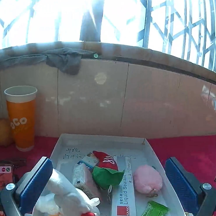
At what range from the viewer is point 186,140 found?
46.9cm

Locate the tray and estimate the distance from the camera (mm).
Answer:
(102, 140), 377 mm

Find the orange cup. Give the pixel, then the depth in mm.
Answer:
(22, 119), 273 mm

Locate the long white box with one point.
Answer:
[125,191]

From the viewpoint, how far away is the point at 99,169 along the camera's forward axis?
0.215 metres

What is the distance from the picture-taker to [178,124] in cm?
47.3

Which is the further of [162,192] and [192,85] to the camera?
[192,85]

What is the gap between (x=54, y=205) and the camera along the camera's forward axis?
0.139m

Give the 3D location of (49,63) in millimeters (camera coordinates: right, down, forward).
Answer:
(-155, -121, 322)

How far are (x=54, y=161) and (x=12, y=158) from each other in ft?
0.405

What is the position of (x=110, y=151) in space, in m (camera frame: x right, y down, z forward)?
(0.006, 0.124, 0.369)

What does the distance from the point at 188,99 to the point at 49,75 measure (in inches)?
18.89

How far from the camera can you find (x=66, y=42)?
1.134 feet

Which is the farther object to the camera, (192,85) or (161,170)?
(192,85)

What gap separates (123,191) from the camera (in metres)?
0.212

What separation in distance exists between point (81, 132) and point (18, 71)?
0.272 meters

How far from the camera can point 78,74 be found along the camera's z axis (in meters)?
0.355

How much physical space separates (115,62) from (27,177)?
34.9cm

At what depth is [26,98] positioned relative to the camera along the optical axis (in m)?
0.262

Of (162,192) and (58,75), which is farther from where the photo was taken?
(58,75)
